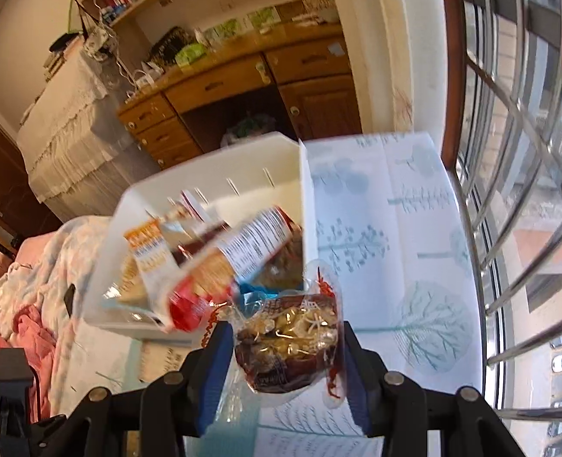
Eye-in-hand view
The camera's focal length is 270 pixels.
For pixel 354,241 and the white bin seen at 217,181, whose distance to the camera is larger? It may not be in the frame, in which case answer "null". the white bin seen at 217,181
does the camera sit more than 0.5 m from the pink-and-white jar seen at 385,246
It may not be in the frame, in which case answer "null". null
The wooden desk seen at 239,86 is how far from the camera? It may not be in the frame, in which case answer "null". 0.944 m
